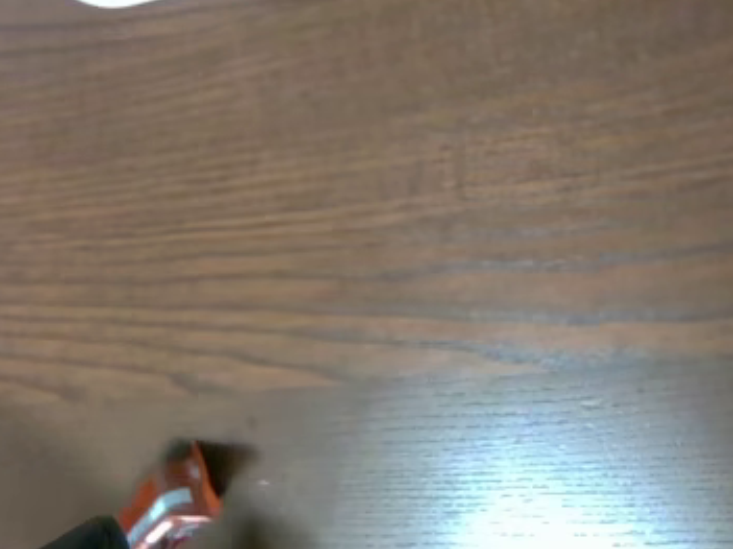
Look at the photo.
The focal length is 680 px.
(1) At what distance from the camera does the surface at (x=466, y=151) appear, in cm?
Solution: 31.9 centimeters.
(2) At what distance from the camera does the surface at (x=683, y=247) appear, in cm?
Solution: 28.5 centimeters.
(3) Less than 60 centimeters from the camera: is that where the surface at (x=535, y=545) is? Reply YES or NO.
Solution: YES.
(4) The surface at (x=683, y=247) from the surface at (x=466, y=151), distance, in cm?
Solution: 10.8 centimeters.
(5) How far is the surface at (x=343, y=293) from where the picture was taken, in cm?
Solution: 35.1 centimeters.
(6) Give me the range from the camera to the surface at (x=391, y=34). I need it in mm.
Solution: 327 millimeters.
